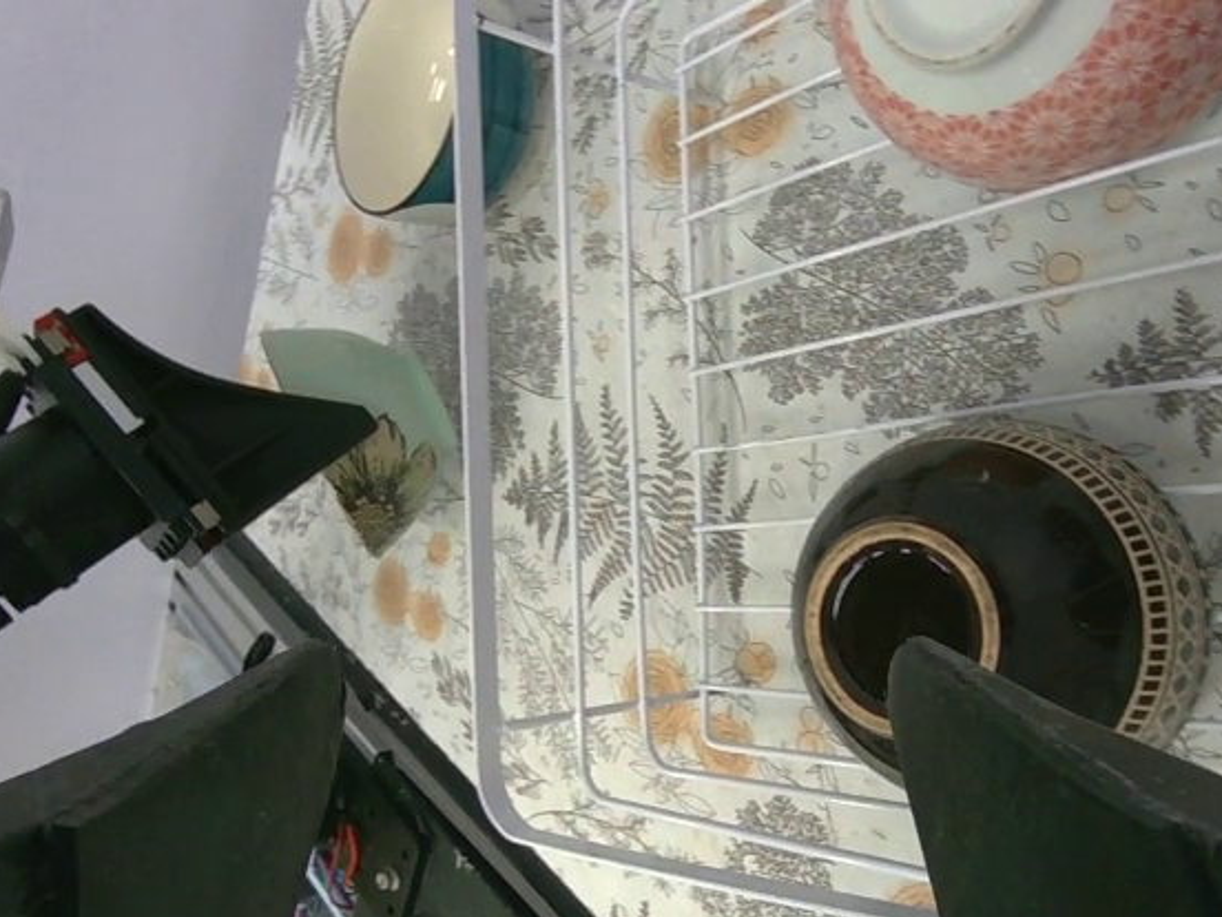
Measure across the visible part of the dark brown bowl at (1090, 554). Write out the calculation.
Physical size ≈ 9.9 cm
Edges: (795, 622), (1196, 564)
Apparent size = √((1196 - 795)² + (622 - 564)²) = 405 px
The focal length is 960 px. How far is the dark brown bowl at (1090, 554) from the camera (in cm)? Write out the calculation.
Distance = focal length × physical size / apparent size = 960 × 9.9 / 405 = 23.5 cm
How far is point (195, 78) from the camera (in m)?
0.653
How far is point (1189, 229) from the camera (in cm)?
26.8
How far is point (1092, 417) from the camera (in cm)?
28.7
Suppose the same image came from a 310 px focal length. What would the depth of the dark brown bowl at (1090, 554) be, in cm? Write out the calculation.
Distance = focal length × physical size / apparent size = 310 × 9.9 / 405 = 7.6 cm
